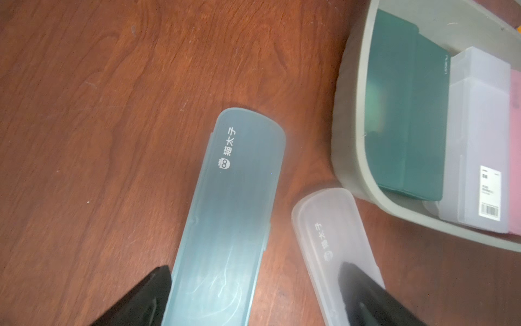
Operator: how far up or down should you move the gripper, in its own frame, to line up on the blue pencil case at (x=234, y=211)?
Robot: 2.6 cm down
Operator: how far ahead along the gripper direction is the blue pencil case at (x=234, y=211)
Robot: 7.6 cm
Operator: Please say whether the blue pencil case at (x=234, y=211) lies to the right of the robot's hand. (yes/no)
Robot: No
